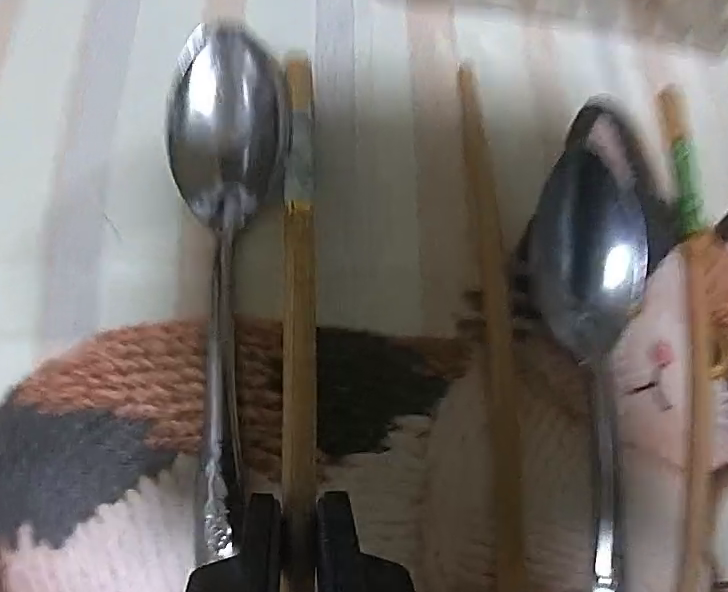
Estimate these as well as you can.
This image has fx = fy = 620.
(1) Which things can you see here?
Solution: I can see two metal spoons, three wooden chopsticks, a patterned surface with stripes and a cat-like design, and black gripper jaws.
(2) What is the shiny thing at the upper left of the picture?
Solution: A metal spoon
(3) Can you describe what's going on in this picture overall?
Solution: Shiny metal spoons and slim wooden sticks are laid out roughly side by side on a surface with pale stripes and a cat-like picture. The black jaws of a gripper reach in from the bottom edge, on either side of one of the sticks. The picture is a little blurry.
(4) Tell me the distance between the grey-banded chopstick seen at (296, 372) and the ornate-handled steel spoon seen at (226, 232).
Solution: Around 42 mm
